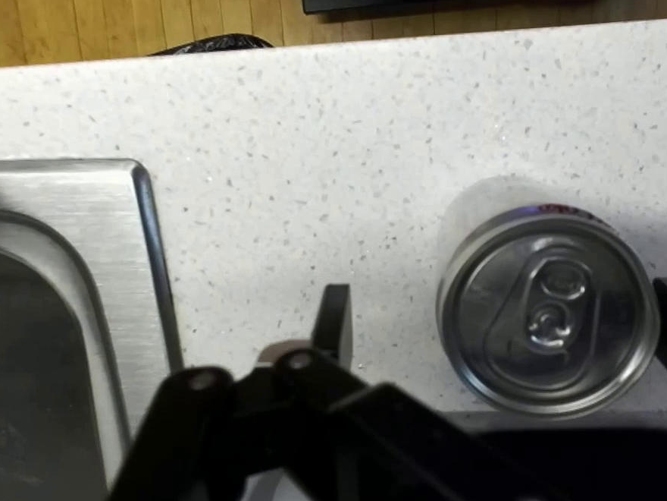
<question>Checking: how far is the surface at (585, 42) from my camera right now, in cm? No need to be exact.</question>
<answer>21 cm, roughly.</answer>
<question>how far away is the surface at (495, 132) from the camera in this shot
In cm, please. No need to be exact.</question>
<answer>Around 22 cm.</answer>
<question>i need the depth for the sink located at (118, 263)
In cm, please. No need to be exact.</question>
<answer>26 cm from the camera.</answer>
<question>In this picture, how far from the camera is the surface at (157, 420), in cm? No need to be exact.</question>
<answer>Roughly 10 cm from the viewpoint.</answer>
